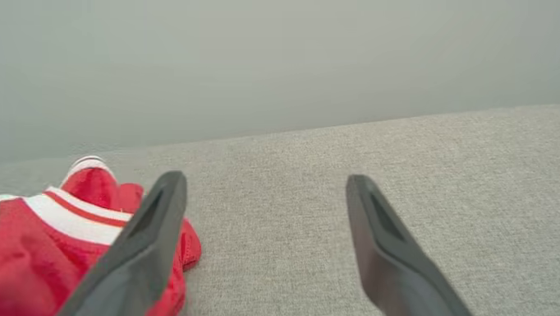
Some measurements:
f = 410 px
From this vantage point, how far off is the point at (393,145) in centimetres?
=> Its depth is about 34.6 cm.
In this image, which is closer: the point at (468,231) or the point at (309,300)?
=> The point at (309,300) sits closer.
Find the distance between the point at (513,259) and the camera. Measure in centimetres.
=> The point at (513,259) sits about 23.3 cm away.
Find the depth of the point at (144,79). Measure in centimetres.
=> Around 55.3 cm.
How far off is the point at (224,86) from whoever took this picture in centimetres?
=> The point at (224,86) sits about 55.3 cm away.
